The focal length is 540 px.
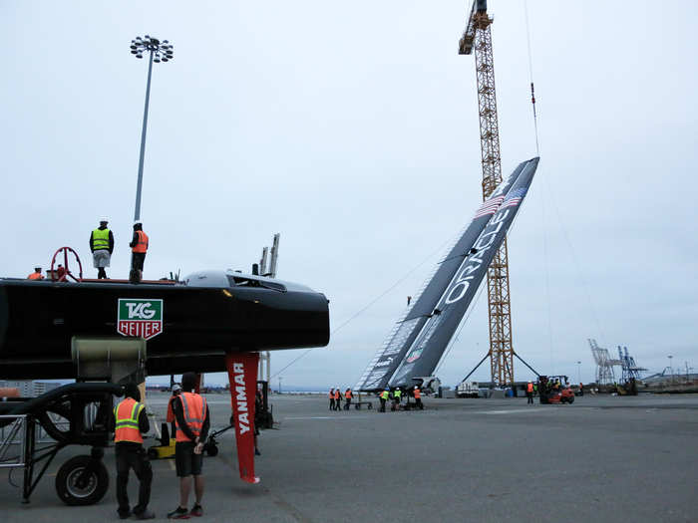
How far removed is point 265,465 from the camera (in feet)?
34.2

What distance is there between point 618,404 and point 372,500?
93.7 feet

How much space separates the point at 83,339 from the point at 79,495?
7.41 ft

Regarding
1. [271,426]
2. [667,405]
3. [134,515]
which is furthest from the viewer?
[667,405]

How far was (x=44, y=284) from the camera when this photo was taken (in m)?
8.07

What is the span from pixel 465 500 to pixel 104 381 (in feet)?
19.3

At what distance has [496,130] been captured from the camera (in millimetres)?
67062

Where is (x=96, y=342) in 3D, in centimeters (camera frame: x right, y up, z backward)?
(-391, -125, -833)

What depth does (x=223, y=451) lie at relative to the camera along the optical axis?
1316 centimetres

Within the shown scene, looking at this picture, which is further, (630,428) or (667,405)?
(667,405)

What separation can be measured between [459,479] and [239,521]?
3.79 m

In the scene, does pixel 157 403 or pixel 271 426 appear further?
pixel 157 403

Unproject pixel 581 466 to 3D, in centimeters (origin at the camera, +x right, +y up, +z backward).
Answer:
(411, -362, -948)

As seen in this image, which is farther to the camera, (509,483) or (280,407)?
(280,407)

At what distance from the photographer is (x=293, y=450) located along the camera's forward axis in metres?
12.6

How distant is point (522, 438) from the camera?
45.6 ft

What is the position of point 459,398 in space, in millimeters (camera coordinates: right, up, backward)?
(9757, -12186, -47625)

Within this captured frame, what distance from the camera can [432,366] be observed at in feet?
99.5

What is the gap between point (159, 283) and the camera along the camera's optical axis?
9.00 metres

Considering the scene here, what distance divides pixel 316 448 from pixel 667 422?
40.8ft

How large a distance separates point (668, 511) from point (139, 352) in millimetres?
7577

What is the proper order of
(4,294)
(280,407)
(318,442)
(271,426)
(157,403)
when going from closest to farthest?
1. (4,294)
2. (318,442)
3. (271,426)
4. (280,407)
5. (157,403)

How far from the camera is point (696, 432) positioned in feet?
48.1
